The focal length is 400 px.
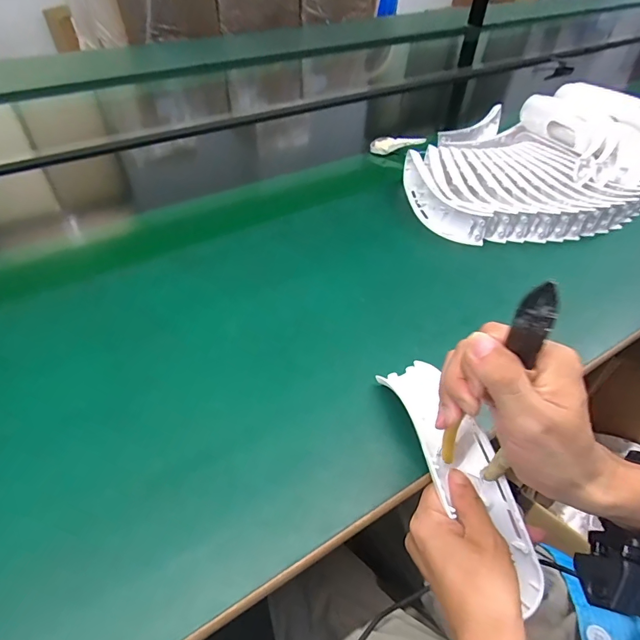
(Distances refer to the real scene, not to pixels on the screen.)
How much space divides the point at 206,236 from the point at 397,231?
0.786 m

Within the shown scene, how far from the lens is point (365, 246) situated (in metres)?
0.517

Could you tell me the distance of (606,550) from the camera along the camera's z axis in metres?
0.253

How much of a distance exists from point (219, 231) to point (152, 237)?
186 millimetres

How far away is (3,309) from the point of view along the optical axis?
41.8 centimetres

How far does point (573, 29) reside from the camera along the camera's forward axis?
1974 mm

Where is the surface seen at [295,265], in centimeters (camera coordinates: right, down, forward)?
(-3.0, -6.3, 48.4)

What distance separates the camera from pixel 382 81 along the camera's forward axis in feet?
6.415

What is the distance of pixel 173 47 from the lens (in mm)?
1492

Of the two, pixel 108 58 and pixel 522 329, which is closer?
pixel 522 329

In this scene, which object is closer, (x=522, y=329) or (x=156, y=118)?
(x=522, y=329)

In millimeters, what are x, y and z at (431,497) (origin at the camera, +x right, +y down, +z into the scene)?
(81, 130, 282)

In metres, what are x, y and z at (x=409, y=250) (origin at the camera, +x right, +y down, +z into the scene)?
(0.113, -0.085, 0.523)

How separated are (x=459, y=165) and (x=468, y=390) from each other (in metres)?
0.450

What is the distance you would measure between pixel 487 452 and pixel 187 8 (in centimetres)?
187.8

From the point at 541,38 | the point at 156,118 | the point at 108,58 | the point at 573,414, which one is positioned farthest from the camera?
the point at 541,38

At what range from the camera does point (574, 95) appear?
2.133 ft

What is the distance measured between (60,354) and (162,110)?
1606 mm

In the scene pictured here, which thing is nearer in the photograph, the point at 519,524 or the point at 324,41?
the point at 519,524

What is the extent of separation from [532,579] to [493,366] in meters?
0.185

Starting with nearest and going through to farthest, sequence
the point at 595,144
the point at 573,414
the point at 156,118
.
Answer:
the point at 573,414
the point at 595,144
the point at 156,118

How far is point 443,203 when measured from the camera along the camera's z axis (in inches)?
20.99

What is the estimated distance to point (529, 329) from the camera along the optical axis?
0.213 meters
